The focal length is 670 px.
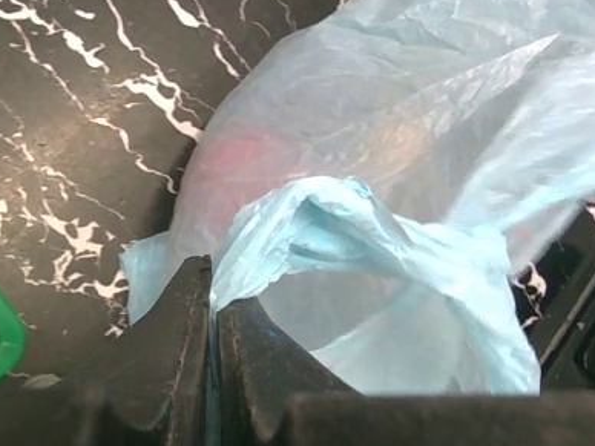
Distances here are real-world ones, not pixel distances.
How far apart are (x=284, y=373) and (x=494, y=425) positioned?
2.04 inches

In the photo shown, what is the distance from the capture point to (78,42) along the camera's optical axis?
1.277 ft

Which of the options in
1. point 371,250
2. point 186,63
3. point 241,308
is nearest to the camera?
point 241,308

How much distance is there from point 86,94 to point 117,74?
0.078ft

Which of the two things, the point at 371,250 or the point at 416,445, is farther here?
the point at 371,250

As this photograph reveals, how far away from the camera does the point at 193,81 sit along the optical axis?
420 mm

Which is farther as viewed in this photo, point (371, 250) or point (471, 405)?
point (371, 250)

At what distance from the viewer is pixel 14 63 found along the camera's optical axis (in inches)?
14.58

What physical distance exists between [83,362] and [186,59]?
19.9 centimetres

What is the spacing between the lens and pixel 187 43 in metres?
0.422

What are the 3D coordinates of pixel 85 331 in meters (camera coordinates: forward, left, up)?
(0.371, 0.122, -0.062)

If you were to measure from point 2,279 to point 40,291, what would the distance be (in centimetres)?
2.2

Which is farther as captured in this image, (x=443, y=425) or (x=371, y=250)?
(x=371, y=250)

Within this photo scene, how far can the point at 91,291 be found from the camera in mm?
375

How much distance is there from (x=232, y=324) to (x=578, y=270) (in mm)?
503

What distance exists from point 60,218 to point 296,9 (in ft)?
0.720

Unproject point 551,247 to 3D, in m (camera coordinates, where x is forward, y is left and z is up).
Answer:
(0.538, -0.194, -0.018)

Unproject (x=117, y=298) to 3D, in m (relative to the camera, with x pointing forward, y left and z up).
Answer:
(0.382, 0.106, -0.044)

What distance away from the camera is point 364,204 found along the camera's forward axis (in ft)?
0.439

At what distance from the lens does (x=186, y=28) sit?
42.3 centimetres

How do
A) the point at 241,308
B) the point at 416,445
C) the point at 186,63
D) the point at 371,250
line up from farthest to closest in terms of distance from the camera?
the point at 186,63, the point at 371,250, the point at 241,308, the point at 416,445

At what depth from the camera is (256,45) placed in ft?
1.457

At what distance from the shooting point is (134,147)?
15.63 inches
